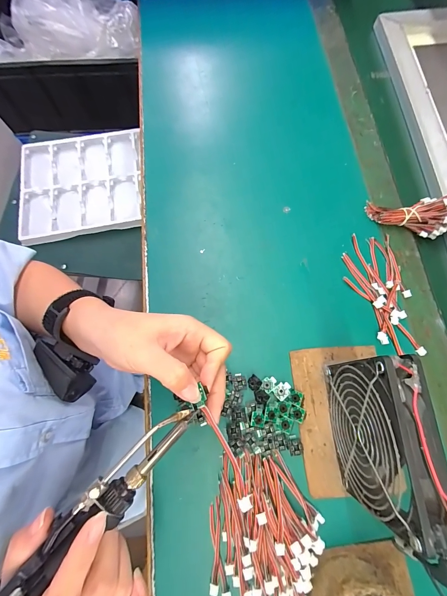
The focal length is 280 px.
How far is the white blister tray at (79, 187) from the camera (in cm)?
69.9
